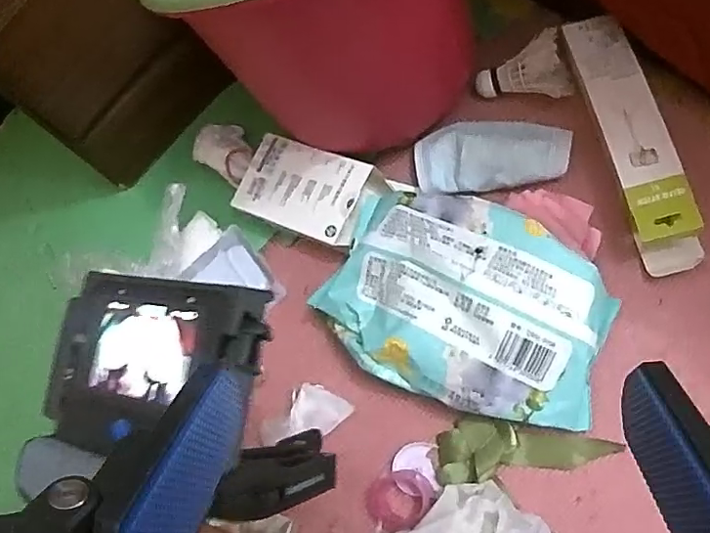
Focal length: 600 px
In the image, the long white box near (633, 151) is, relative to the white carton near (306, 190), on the right.
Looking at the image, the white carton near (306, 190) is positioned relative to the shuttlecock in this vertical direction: down.
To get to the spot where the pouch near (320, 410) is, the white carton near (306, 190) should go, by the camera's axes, 0.8 in to the right, 6.6 in down and 2.6 in back.
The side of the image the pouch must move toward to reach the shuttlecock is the right.
